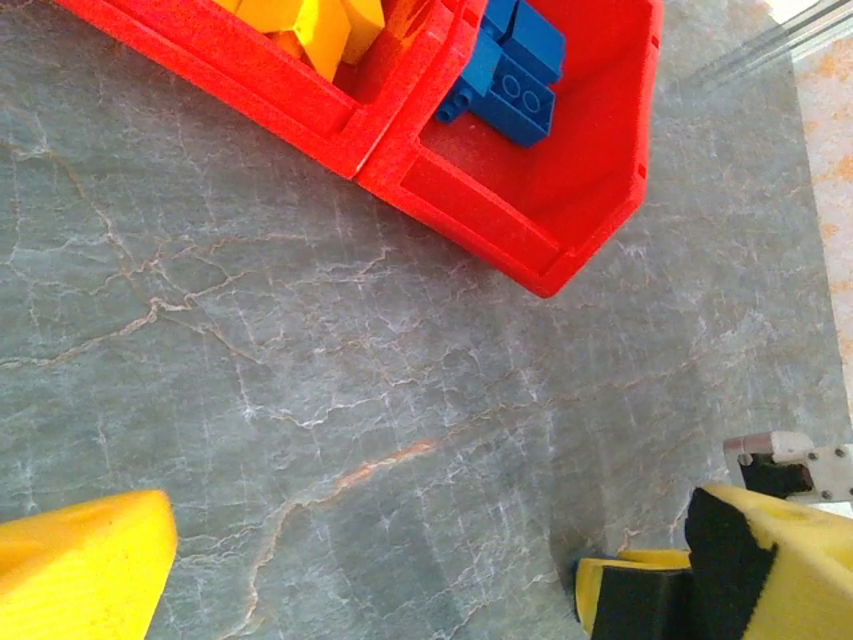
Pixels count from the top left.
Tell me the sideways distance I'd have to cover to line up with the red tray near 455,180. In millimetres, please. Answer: right 12 mm
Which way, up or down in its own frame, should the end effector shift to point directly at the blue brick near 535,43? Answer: up
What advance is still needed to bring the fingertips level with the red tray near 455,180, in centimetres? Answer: about 16.3 cm
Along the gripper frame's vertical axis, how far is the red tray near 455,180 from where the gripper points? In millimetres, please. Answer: up 28 mm
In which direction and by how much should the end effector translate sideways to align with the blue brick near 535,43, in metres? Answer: right 0.060 m
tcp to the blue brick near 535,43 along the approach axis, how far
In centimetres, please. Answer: about 26.8 cm
